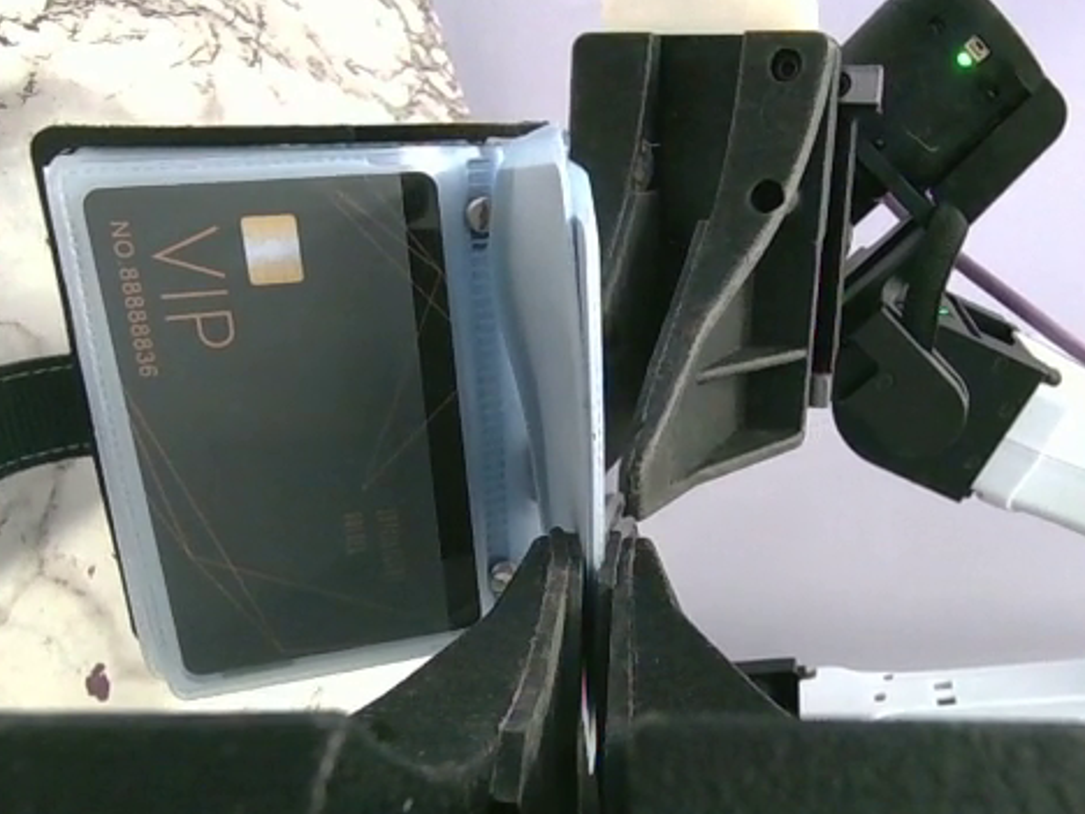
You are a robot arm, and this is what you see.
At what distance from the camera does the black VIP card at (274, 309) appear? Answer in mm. 149
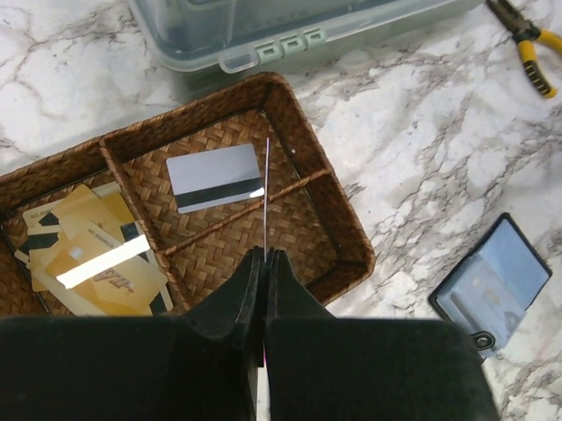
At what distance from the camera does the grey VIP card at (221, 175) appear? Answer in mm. 338
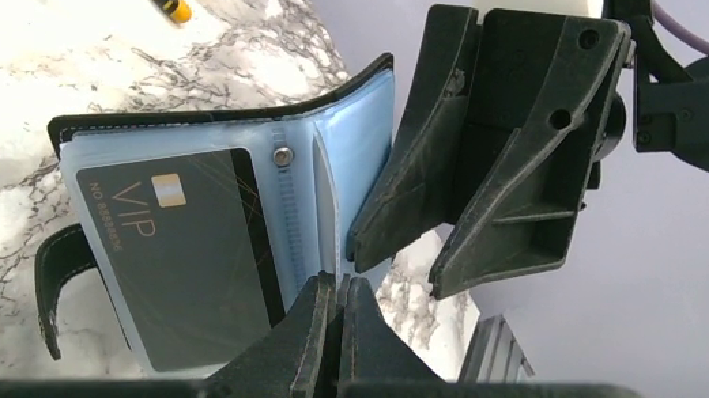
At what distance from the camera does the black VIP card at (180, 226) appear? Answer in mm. 177
